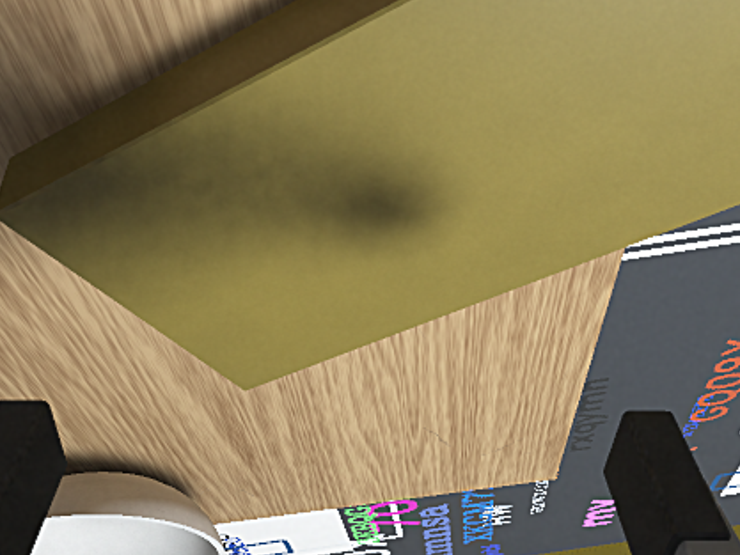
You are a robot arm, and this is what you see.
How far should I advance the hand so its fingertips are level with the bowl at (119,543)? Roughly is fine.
13 centimeters
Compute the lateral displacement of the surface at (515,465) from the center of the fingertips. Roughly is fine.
Right by 8 centimeters
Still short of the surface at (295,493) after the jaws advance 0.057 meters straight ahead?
Yes
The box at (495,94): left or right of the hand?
Right
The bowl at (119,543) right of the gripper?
No
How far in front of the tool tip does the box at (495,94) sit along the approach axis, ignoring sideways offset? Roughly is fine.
6 centimeters
